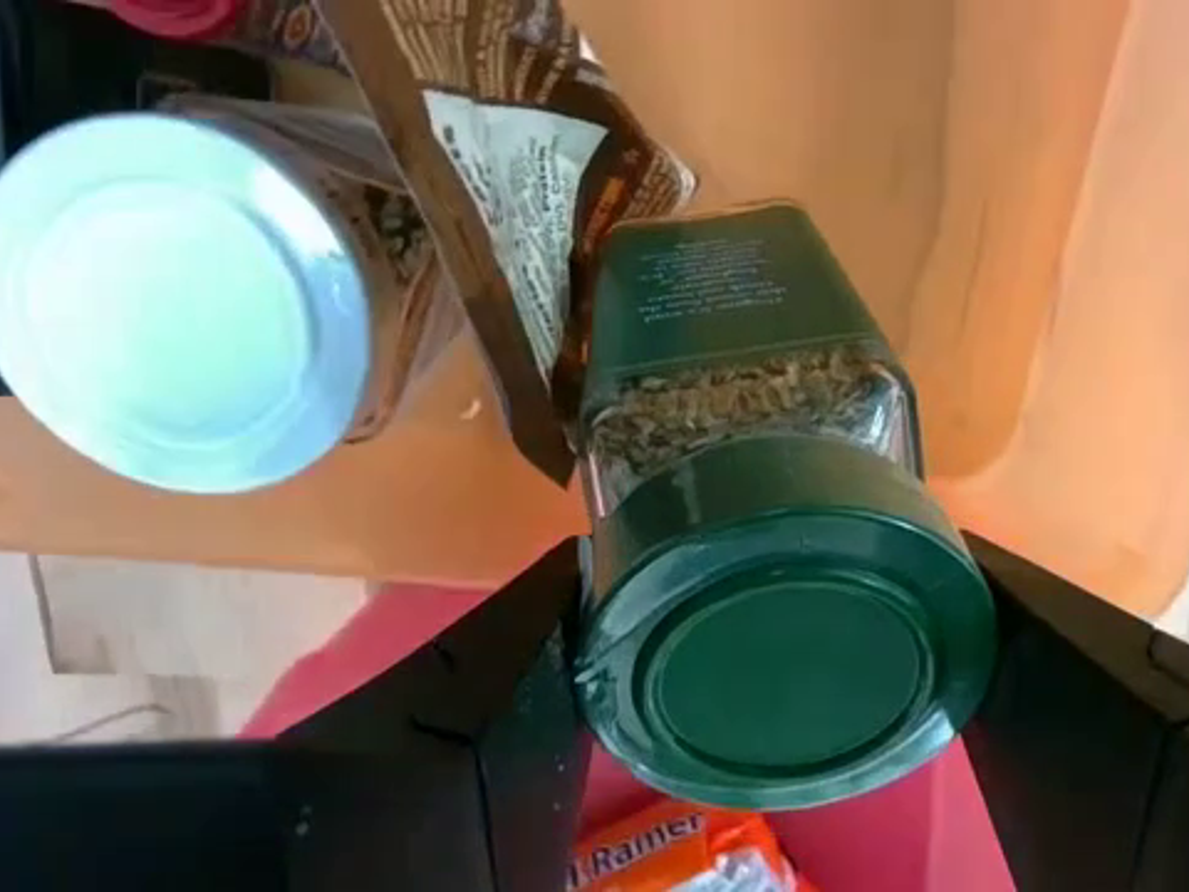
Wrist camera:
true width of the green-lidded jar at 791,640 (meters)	0.040
